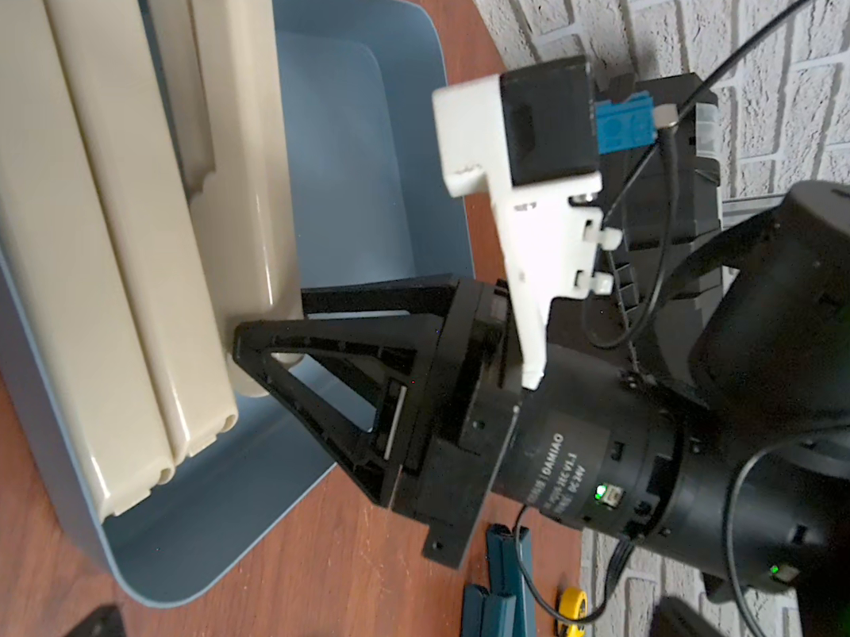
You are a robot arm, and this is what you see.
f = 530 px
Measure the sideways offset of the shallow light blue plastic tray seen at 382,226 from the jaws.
Left: 0.3 in.
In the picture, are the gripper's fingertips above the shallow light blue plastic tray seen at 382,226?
No.
